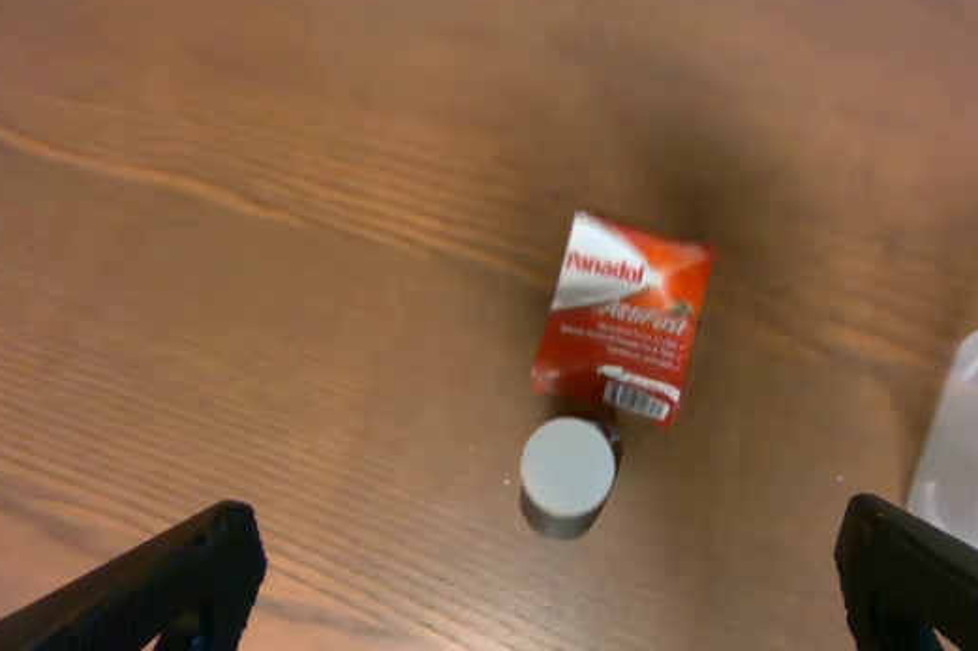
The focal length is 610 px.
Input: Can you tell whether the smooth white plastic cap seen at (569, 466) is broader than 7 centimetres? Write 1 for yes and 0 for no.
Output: 0
